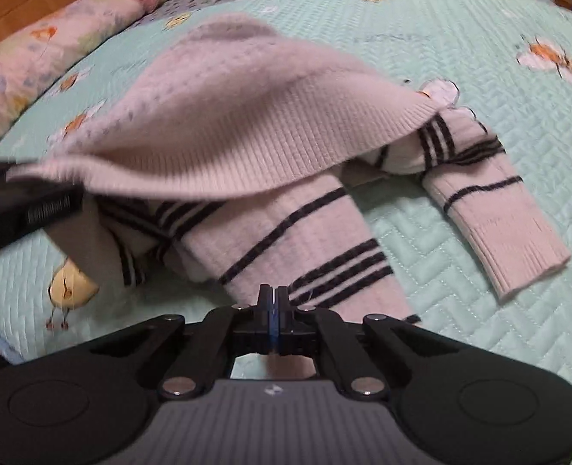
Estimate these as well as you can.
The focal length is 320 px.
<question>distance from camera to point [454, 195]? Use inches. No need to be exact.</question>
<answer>Around 8 in.</answer>
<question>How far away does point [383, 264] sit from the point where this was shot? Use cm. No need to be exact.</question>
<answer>Around 18 cm.</answer>
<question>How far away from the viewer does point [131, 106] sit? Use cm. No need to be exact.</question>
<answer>Around 16 cm.</answer>
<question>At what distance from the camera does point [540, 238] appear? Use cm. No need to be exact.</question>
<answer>Around 18 cm.</answer>
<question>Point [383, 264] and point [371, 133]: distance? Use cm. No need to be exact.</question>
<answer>Around 8 cm.</answer>
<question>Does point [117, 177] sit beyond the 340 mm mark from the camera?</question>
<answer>No.</answer>
